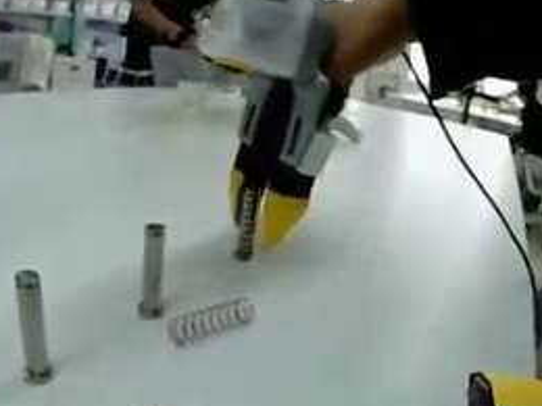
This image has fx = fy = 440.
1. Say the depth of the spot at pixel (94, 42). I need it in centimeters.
408.4 centimeters
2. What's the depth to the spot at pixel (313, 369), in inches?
9.2 inches
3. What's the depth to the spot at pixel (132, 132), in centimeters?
74.5 centimeters
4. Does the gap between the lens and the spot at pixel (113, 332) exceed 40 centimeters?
no
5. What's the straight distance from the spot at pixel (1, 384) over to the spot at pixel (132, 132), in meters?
0.622 meters
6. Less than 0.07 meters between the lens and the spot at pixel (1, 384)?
no
